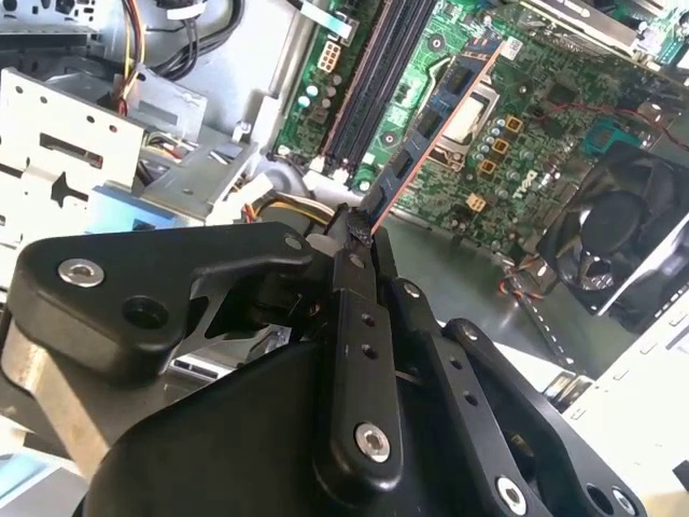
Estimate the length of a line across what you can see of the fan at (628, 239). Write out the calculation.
Physical size ≈ 9.2 cm
Opposite edges: (582, 303), (681, 167)
Size in the image = √((681 − 582)² + (303 − 167)²) = 168 px
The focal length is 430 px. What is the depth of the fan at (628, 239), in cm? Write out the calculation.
Depth = focal length × physical size / size in the image = 430 × 9.2 / 168 = 23.5 cm
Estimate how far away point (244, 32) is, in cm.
31.9
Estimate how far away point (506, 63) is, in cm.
31.2
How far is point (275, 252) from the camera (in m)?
0.103
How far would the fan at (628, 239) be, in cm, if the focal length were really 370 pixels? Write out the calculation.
Depth = focal length × physical size / size in the image = 370 × 9.2 / 168 = 20.3 cm
